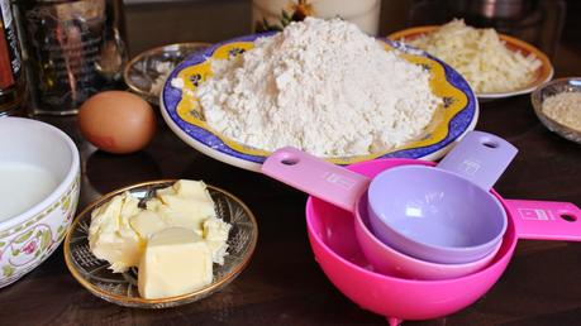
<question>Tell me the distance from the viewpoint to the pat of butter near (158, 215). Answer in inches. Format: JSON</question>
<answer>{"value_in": 26}</answer>
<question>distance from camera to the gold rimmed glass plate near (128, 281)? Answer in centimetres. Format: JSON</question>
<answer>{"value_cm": 63}</answer>
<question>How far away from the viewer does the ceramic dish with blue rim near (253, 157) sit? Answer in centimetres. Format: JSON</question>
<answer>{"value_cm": 69}</answer>
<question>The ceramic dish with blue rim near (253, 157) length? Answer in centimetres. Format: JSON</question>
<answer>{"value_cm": 24}</answer>
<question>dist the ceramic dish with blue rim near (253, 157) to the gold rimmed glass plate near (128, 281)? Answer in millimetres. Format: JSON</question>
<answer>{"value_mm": 124}</answer>
